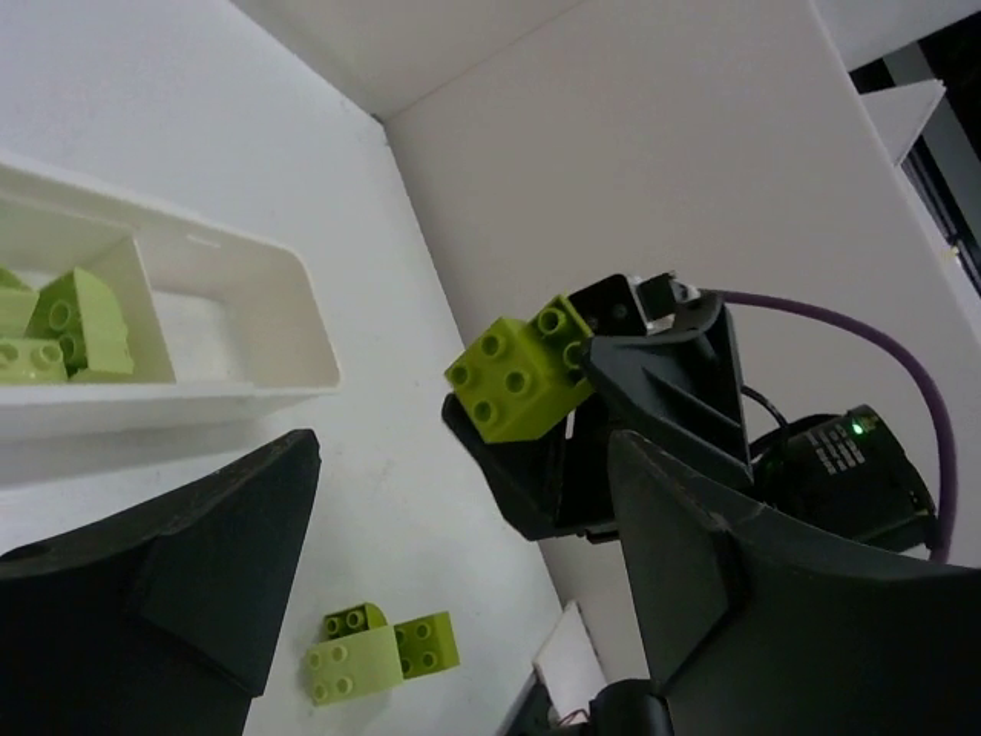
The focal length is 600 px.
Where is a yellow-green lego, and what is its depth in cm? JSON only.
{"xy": [515, 382], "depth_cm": 19.7}
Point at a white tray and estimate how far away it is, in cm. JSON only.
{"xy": [230, 344], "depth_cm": 37.5}
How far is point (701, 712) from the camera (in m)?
0.089
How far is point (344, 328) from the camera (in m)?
0.514
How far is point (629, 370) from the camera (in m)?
0.196
